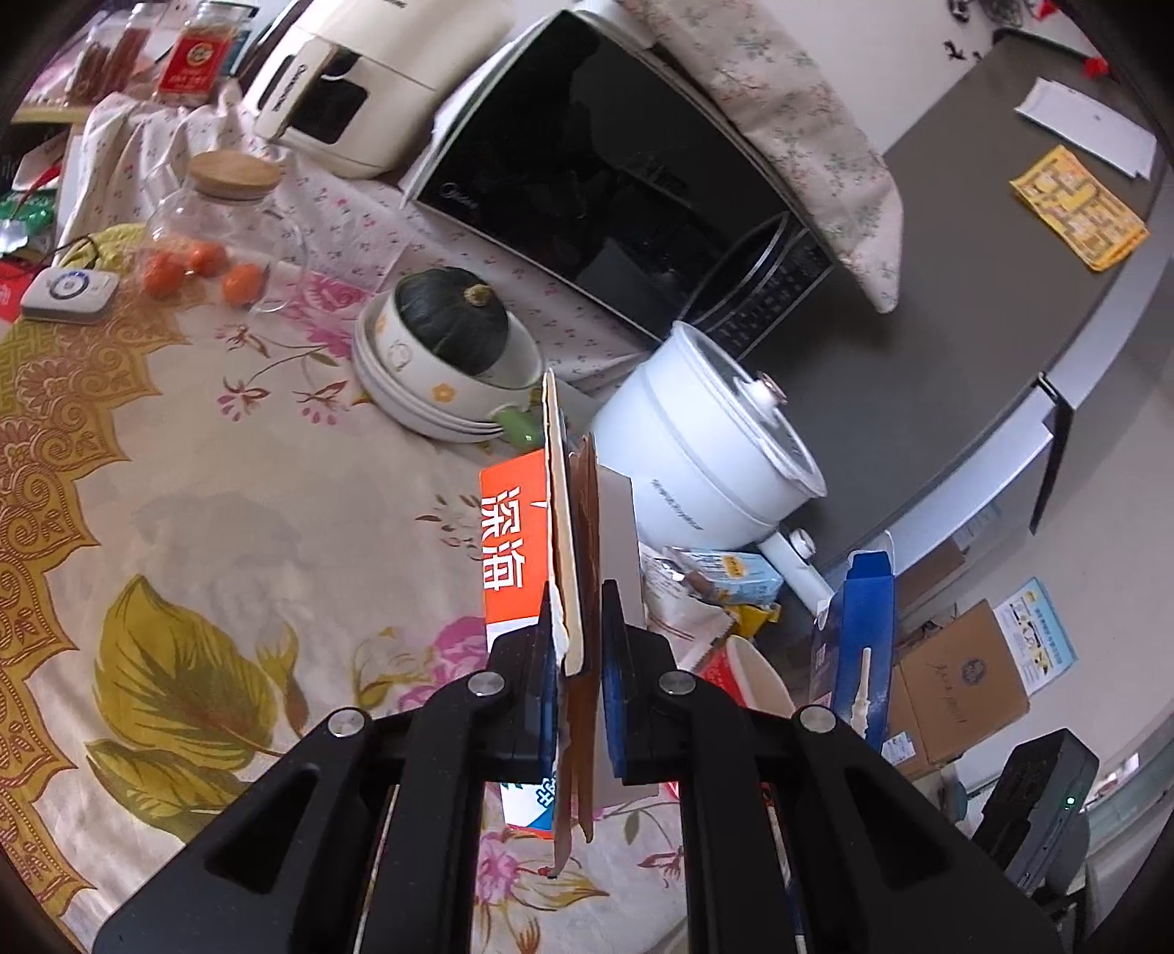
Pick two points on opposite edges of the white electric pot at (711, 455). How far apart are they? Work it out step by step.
Real size ≈ 21.1 cm
Opposite edges: (653, 355), (752, 543)
Apparent size = sqrt((752 - 653)^2 + (543 - 355)^2) = 212 px
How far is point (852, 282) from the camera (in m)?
0.615
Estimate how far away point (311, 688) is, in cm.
18.6
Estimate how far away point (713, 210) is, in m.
0.408
